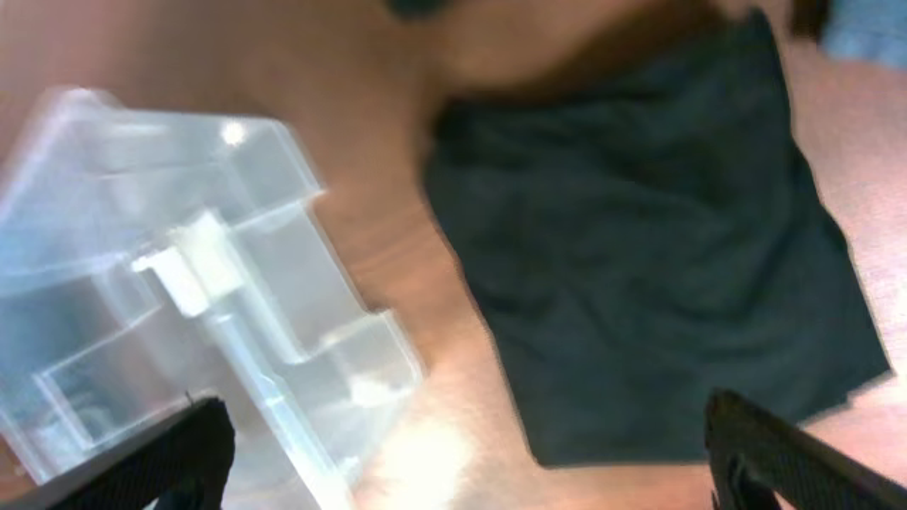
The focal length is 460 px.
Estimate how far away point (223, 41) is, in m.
0.340
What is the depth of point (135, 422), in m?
0.489
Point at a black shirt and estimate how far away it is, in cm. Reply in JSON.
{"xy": [639, 242], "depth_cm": 25.8}
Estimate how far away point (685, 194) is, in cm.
24.0
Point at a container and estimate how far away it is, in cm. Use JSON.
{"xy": [213, 242], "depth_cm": 26.2}
